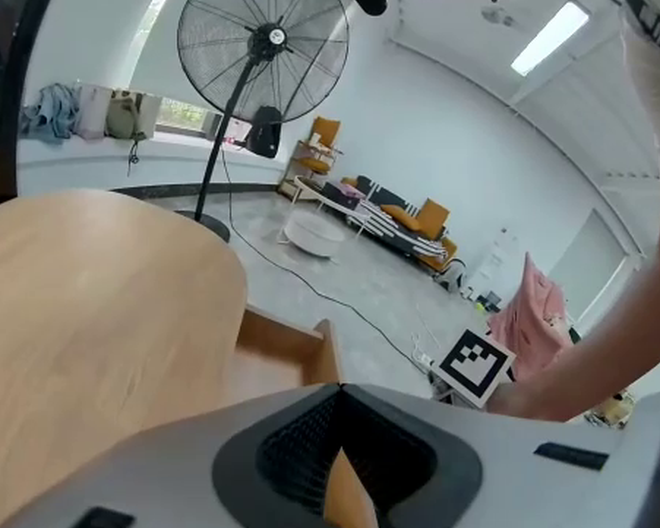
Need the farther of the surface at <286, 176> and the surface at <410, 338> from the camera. The surface at <286, 176>
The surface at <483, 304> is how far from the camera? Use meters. ~2.84 meters
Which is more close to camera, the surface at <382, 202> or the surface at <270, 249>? The surface at <270, 249>
